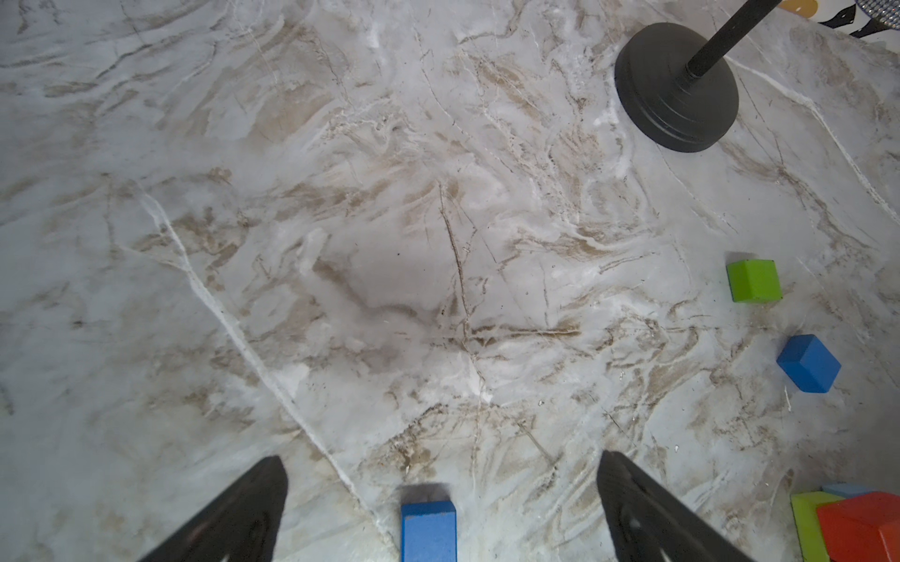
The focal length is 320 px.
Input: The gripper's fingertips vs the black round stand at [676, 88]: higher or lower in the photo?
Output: Lower.
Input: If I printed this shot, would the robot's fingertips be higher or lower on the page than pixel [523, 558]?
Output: Higher.
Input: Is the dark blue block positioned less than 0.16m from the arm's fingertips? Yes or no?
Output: Yes.
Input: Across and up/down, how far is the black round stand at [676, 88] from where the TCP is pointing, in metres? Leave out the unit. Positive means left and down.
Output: -0.198, -0.114
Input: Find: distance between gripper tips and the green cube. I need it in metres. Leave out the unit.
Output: 0.288
